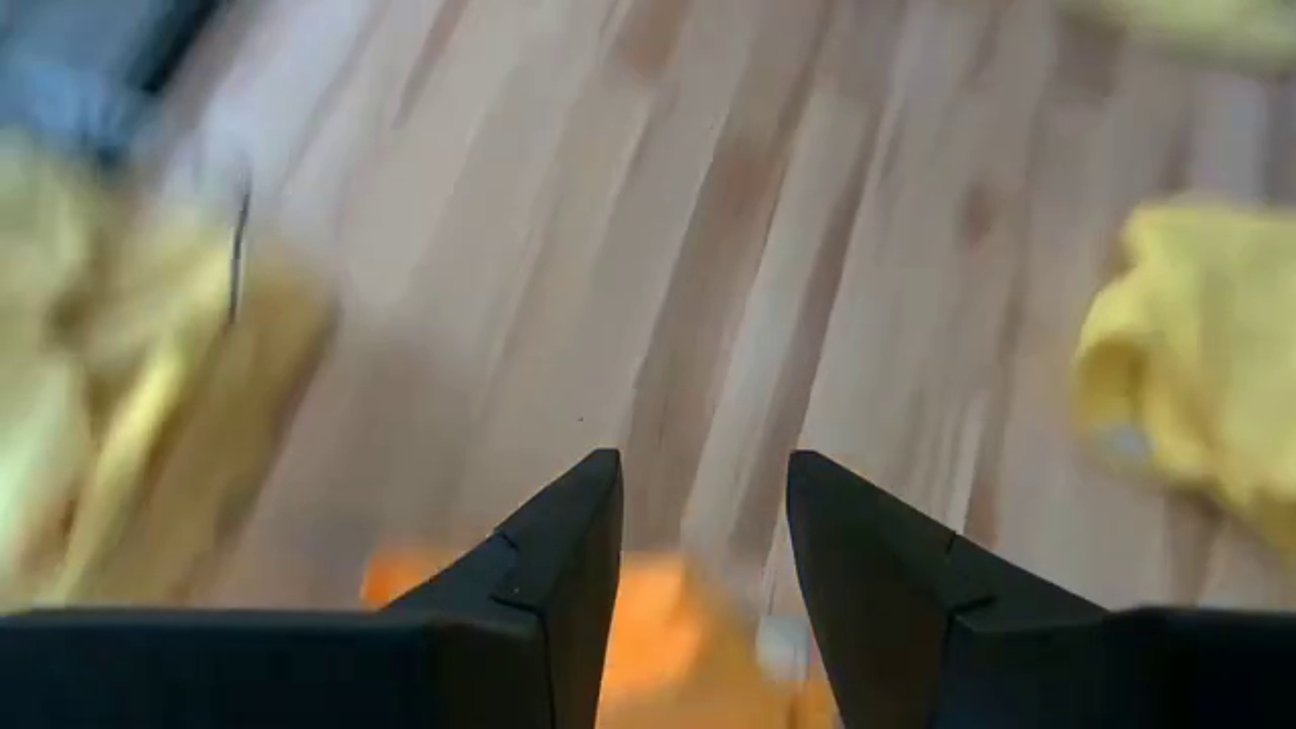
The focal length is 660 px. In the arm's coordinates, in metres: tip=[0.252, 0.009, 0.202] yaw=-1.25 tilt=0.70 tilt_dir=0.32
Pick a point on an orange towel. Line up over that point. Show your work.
Orange towel: pixel (659, 628)
Where the gripper would land: (676, 565)
Error right in the image ≈ -0.009 m
Error up in the image ≈ -0.028 m
Image right, in the arm's axes = (cos(yaw), sin(yaw)) = (cos(-1.25), sin(-1.25)) = (0.315, -0.949)
Image up, in the arm's axes = (-sin(yaw), cos(yaw)) = (0.949, 0.315)
Move = error right × image right + error up × image up = -0.009 × (0.315, -0.949) + (-0.028) × (0.949, 0.315) = (-0.029, 0.000) m
Target = tip + move = (0.252, 0.009) + (-0.029, 0.000) = (0.223, 0.009) m
Distance to move = √((-0.029)² + 0.000²) = 0.029 m
Already lined up (within 0.02 m)? 0.029 ≥ 0.02, so no
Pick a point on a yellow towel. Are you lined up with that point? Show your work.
Yellow towel: pixel (1197, 375)
Where the gripper would land: (676, 565)
Error right in the image ≈ 0.255 m
Error up in the image ≈ 0.086 m
Image right, in the arm's axes = (cos(yaw), sin(yaw)) = (cos(-1.25), sin(-1.25)) = (0.315, -0.949)
Image up, in the arm's axes = (-sin(yaw), cos(yaw)) = (0.949, 0.315)
Move = error right × image right + error up × image up = 0.255 × (0.315, -0.949) + 0.086 × (0.949, 0.315) = (0.162, -0.215) m
Target = tip + move = (0.252, 0.009) + (0.162, -0.215) = (0.414, -0.206) m
Distance to move = √(0.162² + (-0.215)²) = 0.269 m
Lined up (within 0.02 m)? 0.269 ≥ 0.02, so no
